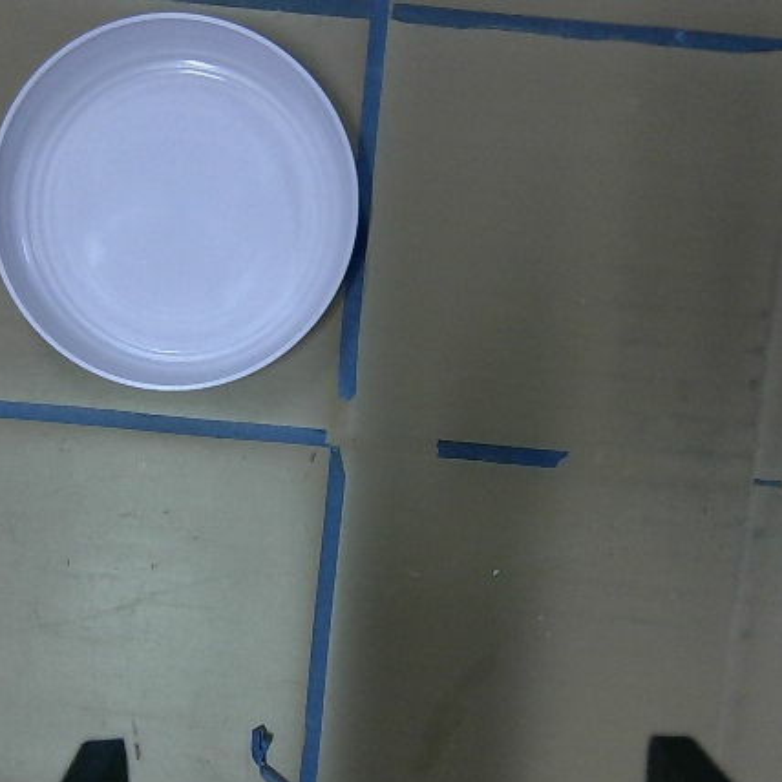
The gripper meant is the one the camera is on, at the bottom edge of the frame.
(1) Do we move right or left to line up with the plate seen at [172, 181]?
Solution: Left
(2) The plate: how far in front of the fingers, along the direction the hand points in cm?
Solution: 33.2 cm
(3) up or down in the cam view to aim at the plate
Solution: Up
